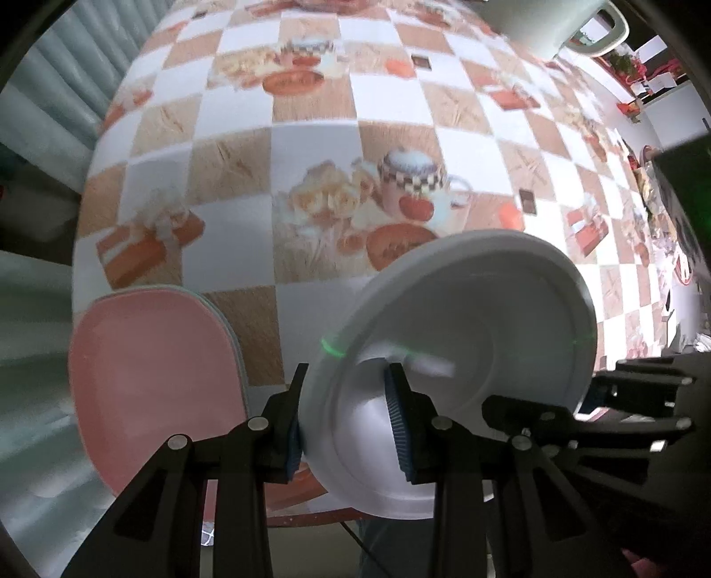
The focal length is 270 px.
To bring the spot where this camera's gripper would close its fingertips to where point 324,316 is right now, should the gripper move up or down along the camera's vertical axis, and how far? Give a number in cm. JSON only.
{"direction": "up", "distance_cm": 2.6}

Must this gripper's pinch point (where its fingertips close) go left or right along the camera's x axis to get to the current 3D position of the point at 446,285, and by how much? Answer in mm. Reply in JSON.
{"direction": "right", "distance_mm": 43}

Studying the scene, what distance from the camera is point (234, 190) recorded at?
167 mm

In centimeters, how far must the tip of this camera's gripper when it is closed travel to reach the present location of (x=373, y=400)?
1.8

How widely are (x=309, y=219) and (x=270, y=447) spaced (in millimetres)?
138

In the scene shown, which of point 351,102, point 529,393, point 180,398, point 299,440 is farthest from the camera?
point 351,102

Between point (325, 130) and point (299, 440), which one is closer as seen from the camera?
point (299, 440)

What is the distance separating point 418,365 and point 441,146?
0.168 meters

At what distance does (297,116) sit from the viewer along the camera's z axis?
0.174 metres

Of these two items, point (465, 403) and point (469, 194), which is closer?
point (465, 403)

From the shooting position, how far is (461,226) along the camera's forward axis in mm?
181

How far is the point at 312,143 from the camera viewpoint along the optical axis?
0.570 feet

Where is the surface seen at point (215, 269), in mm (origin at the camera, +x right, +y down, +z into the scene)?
(-89, -22, 163)

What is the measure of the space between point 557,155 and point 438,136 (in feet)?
0.507

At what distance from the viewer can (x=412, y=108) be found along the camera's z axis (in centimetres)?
18.4

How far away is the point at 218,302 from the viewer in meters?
0.163

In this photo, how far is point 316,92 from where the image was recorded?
17.7 cm

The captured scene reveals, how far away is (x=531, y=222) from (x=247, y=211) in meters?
0.223

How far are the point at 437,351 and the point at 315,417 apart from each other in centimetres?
7.5

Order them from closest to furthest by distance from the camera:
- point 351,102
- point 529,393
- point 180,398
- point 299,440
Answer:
point 299,440, point 529,393, point 180,398, point 351,102

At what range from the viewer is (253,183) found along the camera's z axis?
0.552 feet

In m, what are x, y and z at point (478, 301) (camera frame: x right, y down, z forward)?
(0.062, 0.000, 0.123)

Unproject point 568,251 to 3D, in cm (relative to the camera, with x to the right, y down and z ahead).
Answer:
(20.1, -4.7, 19.2)

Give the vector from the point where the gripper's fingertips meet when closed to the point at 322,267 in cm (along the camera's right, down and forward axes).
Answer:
(-1.7, -5.6, 4.0)

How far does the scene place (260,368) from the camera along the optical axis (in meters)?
0.163

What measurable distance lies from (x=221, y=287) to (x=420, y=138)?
183mm
